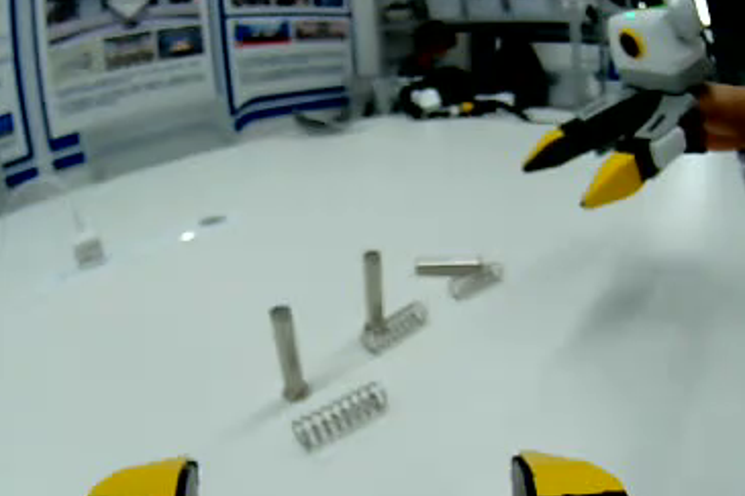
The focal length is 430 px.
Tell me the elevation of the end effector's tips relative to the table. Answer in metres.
The tool tip's height over the table is 0.071 metres.

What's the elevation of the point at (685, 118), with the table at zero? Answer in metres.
Measured up from the table, the point at (685, 118) is at 0.150 metres.

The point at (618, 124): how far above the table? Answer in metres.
Measured up from the table, the point at (618, 124) is at 0.134 metres.

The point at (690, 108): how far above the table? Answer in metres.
The point at (690, 108) is 0.158 metres above the table.

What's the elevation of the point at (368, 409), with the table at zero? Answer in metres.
Relative to the table, the height of the point at (368, 409) is 0.000 metres.

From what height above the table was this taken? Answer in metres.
The camera is 0.173 metres above the table.

